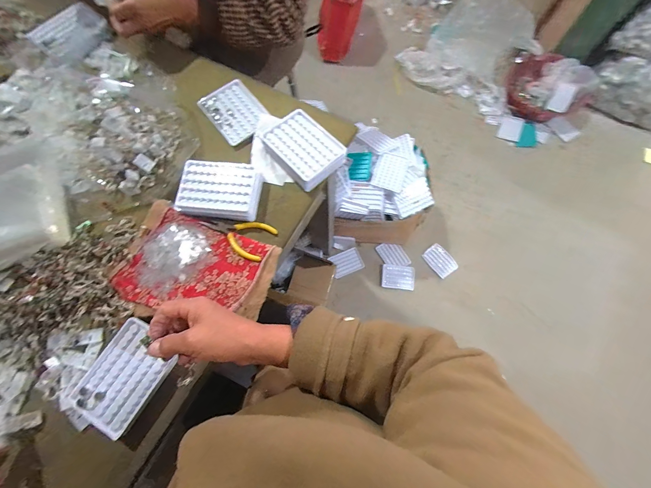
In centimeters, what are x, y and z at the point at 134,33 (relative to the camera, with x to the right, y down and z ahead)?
(-37.2, -41.0, 55.5)

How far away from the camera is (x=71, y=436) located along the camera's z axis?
0.389 m

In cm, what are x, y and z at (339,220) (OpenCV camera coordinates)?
(4.4, -7.7, 92.0)

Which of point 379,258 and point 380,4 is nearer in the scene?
point 379,258

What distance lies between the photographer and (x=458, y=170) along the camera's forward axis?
130.4cm

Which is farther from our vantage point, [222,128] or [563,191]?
[563,191]

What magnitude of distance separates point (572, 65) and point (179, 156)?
1.704 m

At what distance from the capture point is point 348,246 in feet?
3.861

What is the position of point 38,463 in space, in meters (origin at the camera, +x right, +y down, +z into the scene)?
(-0.382, 0.292, 0.377)

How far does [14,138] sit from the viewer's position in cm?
44.6

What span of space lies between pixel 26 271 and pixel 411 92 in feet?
4.845

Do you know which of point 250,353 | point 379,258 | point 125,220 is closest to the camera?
point 250,353

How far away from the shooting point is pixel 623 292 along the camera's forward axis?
4.109ft

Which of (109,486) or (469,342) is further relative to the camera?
(469,342)

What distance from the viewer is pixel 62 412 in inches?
14.87

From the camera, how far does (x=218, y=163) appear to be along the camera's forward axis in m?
0.498

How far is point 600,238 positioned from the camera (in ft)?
4.182

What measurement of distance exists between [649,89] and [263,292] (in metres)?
1.828

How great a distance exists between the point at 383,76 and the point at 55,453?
1.587 metres

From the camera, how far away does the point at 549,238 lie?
1.236m

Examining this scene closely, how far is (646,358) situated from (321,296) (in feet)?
4.691

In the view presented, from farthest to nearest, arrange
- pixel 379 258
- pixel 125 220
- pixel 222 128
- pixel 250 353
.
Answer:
1. pixel 379 258
2. pixel 222 128
3. pixel 125 220
4. pixel 250 353

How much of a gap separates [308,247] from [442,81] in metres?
1.062
